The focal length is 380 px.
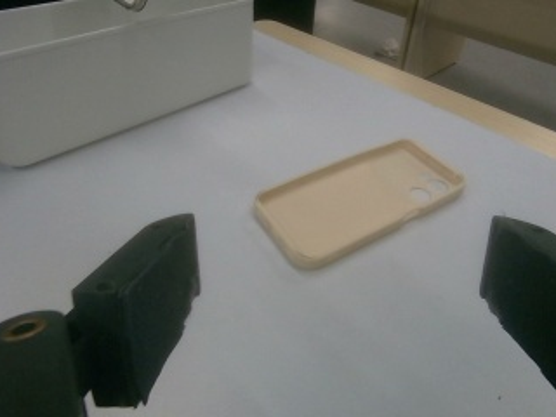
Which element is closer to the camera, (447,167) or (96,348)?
(96,348)

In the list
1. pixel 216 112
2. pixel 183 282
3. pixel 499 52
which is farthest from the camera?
pixel 499 52

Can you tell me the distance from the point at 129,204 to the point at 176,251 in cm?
24.1

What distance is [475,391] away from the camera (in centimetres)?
19.5

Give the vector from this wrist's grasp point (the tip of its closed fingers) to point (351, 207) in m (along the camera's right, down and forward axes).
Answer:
(0.041, -0.007, 0.186)

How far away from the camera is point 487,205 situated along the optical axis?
0.976 ft

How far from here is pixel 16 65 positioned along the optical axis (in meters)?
0.291

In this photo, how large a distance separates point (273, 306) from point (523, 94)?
2.177 meters

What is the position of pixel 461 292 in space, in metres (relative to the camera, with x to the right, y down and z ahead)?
(0.120, 0.055, 0.239)

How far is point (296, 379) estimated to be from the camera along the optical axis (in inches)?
8.01

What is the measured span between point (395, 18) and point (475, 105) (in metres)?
2.474

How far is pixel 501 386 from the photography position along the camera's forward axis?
19.5 centimetres

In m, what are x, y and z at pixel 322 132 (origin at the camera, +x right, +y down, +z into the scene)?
(0.045, -0.076, 0.376)

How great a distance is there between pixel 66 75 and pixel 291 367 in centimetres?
28.3

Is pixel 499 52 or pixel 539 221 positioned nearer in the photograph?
pixel 539 221

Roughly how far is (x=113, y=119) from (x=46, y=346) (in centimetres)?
33.9

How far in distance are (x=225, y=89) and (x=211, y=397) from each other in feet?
1.061

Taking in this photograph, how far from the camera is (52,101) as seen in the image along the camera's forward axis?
0.319 meters

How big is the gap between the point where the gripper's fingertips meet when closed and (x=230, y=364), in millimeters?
135

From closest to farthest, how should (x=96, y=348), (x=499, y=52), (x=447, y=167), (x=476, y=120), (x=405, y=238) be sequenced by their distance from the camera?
(x=96, y=348) < (x=405, y=238) < (x=447, y=167) < (x=476, y=120) < (x=499, y=52)

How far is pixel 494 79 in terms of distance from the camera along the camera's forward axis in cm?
199.9

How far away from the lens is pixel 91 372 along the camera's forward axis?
6.8 centimetres

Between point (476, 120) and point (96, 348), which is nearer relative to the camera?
point (96, 348)

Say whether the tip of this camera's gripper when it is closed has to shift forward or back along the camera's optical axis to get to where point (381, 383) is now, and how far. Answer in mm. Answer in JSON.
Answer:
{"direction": "forward", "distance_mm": 89}

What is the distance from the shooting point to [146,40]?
33.9 centimetres

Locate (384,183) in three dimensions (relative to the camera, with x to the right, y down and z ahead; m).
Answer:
(0.092, -0.022, 0.317)

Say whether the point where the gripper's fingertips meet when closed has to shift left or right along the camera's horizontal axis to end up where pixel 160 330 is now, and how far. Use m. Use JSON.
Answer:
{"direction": "left", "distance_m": 0.041}
